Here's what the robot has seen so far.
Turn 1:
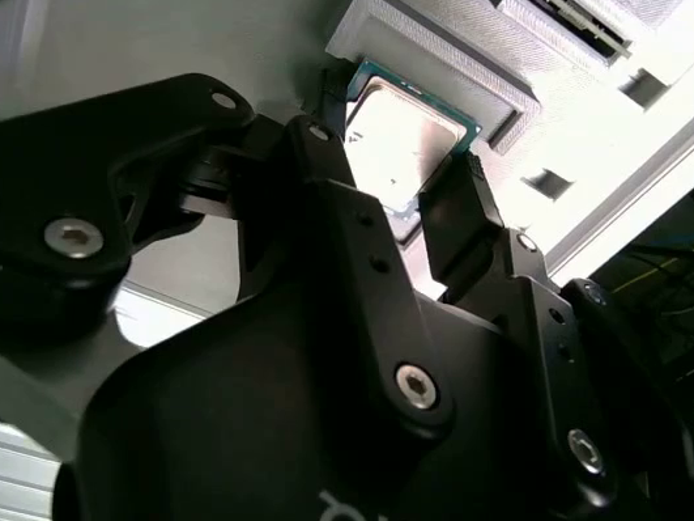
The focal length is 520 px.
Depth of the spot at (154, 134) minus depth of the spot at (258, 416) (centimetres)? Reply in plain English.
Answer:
2.7 cm, approximately.
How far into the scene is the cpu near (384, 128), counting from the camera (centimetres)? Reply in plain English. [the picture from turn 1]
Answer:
Maybe 14.0 cm.
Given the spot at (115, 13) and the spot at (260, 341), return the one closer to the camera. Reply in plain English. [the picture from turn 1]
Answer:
The spot at (260, 341).
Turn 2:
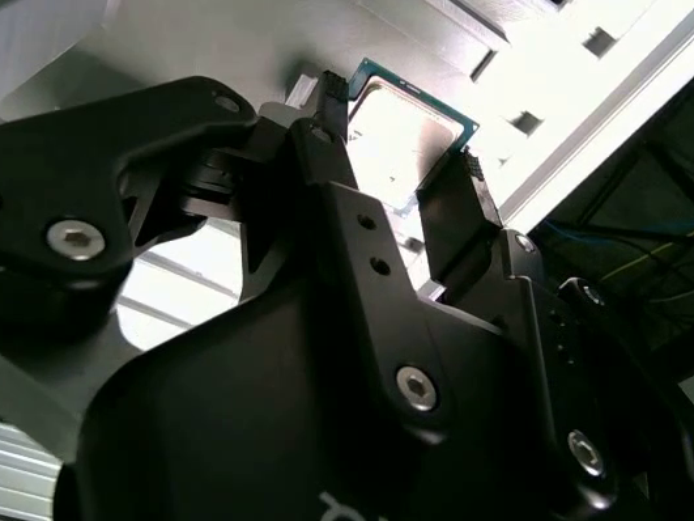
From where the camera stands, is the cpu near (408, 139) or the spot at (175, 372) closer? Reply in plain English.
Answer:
The spot at (175, 372), I think.
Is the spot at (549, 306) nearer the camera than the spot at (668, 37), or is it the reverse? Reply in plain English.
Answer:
The nearer one is the spot at (549, 306).
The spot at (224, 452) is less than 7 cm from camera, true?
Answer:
Yep
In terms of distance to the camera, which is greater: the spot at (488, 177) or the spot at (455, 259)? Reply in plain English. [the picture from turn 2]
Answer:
Farther: the spot at (488, 177)
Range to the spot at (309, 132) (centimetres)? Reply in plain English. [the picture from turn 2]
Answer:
Looks like 11.1 cm.
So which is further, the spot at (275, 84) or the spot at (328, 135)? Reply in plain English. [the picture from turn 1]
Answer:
Probably the spot at (275, 84).
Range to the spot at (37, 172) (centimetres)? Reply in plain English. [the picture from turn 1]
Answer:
Maybe 7.4 cm.
